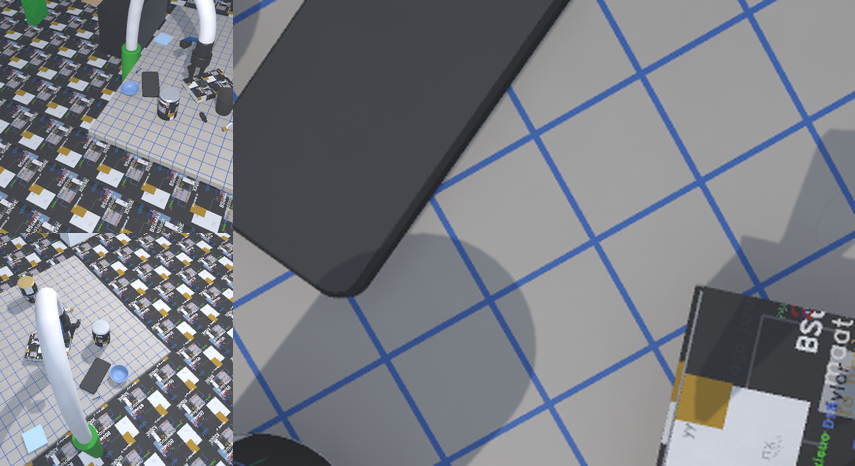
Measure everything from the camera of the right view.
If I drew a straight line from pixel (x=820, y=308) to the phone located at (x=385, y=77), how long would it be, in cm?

It comes to 16.8 cm.

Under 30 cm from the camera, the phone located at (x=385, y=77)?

yes

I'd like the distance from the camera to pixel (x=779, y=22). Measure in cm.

19.2 cm from the camera.

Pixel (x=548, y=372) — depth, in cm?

The camera is 19.5 cm from pixel (x=548, y=372).

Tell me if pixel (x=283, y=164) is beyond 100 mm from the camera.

yes

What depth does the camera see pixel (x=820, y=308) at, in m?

Looks like 0.180 m.

